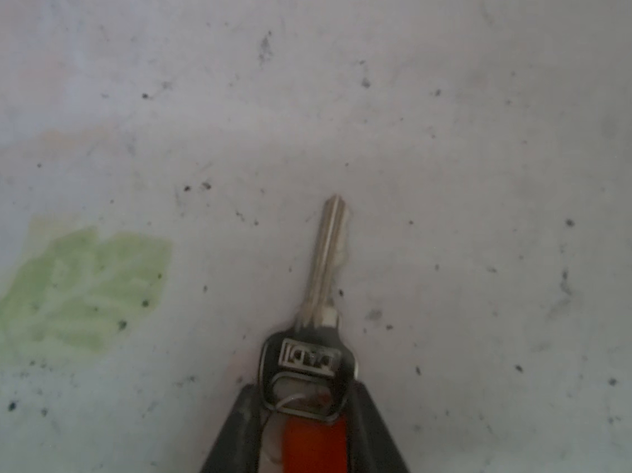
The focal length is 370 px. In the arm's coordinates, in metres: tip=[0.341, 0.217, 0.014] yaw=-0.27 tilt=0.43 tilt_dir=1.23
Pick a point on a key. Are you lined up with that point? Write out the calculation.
Key: pixel (307, 372)
Going straight down, the gripper lands at: (297, 402)
Error right in the picture ~ 0.003 m
Error up in the picture ~ 0.007 m
Picture right, in the arm's axes = (cos(yaw), sin(yaw)) = (cos(-0.27), sin(-0.27)) = (0.964, -0.267)
Picture up, in the arm's axes = (-sin(yaw), cos(yaw)) = (0.267, 0.964)
Move = error right * picture right + error up * picture up = 0.003 * (0.964, -0.267) + 0.007 * (0.267, 0.964) = (0.005, 0.006) m
New position = tip + move = (0.341, 0.217) + (0.005, 0.006) = (0.346, 0.223) m
Distance to move = sqrt(0.005**2 + 0.006**2) = 0.008 m
Lined up (within 0.02 m)? 0.008 < 0.02, so yes
